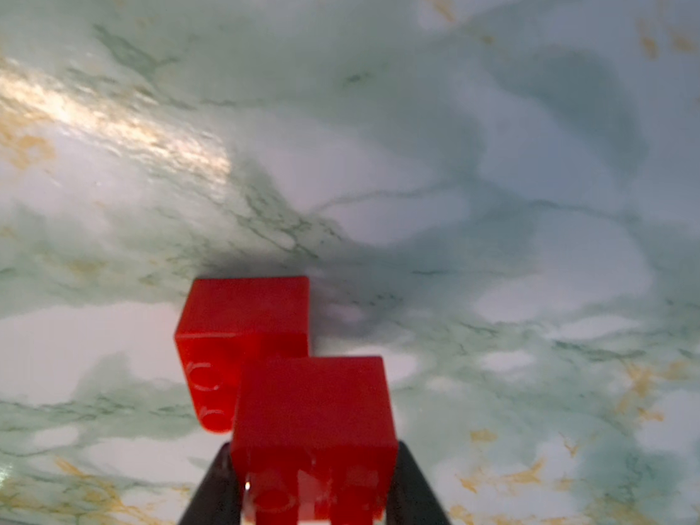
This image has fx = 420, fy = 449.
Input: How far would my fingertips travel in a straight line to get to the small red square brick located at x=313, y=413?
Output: 2 cm
